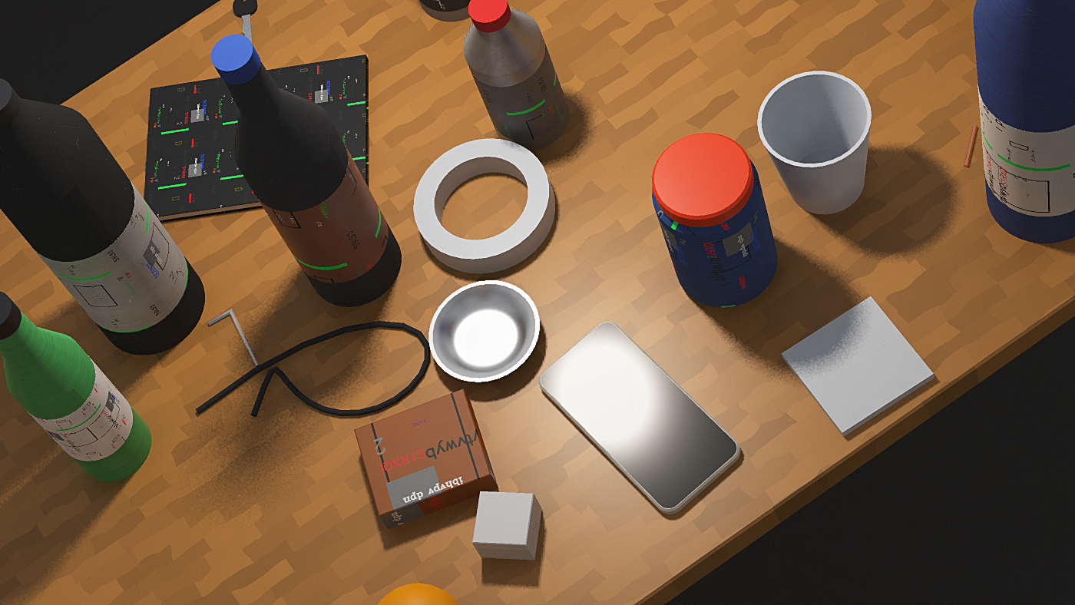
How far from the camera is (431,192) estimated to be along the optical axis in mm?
1771

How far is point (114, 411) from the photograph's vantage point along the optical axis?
1680mm

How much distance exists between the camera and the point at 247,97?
154.6cm

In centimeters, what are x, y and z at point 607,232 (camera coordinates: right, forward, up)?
(5.5, 174.8, 5.5)

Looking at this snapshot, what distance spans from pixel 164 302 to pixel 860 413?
54.2cm

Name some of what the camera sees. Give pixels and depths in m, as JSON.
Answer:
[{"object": "hex key", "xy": [239, 332], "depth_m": 1.773}, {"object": "cup", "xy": [816, 135], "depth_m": 1.723}]

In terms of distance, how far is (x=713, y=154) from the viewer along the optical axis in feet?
5.249

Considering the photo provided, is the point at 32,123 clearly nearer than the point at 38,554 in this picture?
Yes

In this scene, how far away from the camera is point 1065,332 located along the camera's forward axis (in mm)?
2384

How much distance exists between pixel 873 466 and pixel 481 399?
77.3cm

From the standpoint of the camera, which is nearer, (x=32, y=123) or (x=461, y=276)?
(x=32, y=123)

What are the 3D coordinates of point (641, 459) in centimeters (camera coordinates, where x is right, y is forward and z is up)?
(7.6, 164.1, -11.5)

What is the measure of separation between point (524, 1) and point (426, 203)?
215 mm

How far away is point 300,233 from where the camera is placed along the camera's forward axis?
1665 millimetres

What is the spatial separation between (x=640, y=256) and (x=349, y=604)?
0.348 metres

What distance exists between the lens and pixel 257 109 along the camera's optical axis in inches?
61.38

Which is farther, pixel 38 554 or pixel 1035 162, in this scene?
pixel 38 554

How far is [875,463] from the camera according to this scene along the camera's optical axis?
2360mm
